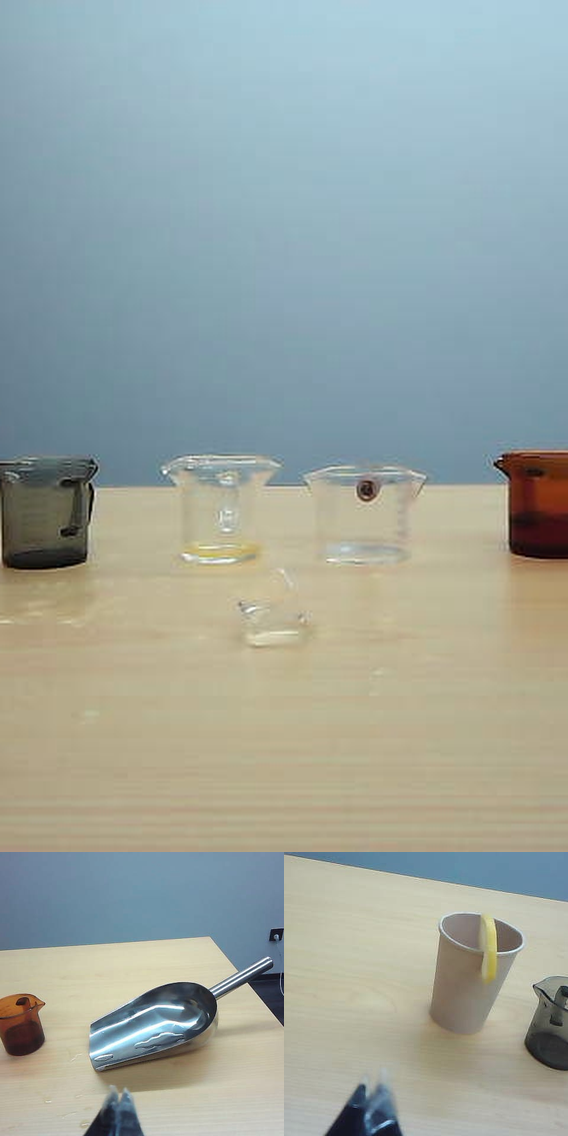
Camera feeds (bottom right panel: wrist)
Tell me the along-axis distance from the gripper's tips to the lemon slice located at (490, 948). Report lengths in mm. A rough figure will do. About 172 mm.
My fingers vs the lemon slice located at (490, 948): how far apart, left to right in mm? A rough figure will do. That's 65 mm to the right.
